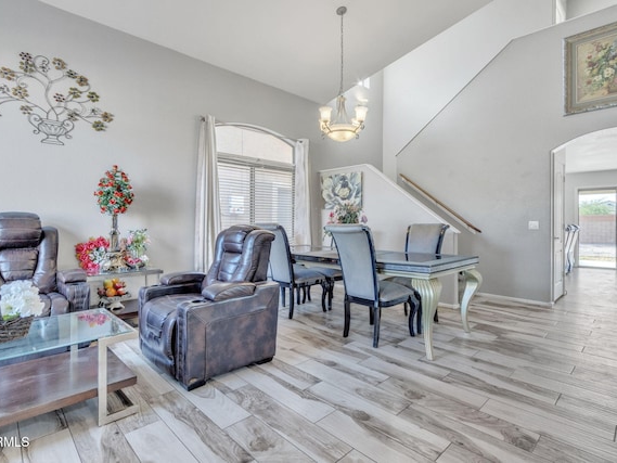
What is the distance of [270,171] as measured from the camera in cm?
557

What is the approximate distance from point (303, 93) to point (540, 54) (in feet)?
11.9

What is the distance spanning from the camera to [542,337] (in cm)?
336

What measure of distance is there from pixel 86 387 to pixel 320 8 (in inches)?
172

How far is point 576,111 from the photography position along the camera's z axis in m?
4.47

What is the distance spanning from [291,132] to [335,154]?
116 centimetres

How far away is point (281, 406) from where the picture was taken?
6.66 ft

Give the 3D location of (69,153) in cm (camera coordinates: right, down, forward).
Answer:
(-267, -87, 348)

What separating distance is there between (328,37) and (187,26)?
185cm

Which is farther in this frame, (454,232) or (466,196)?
(466,196)

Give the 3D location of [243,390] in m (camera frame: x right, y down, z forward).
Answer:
(-0.46, 1.11, 2.21)

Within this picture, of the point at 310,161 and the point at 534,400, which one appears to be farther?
the point at 310,161

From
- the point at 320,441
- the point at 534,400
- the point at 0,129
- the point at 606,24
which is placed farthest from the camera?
the point at 606,24

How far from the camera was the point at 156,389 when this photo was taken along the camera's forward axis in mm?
2217

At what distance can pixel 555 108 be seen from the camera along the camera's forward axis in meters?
4.64

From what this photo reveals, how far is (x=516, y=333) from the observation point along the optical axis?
3.48 metres

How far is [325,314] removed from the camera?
4077 mm

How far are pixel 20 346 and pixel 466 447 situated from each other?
96.2 inches

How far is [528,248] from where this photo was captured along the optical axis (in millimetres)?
4856

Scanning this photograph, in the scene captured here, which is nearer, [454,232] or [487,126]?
[454,232]

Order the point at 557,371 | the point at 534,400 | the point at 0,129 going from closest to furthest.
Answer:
the point at 534,400, the point at 557,371, the point at 0,129

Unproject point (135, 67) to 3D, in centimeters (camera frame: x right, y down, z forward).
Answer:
(-218, -206, 393)

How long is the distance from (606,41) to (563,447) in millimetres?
5094
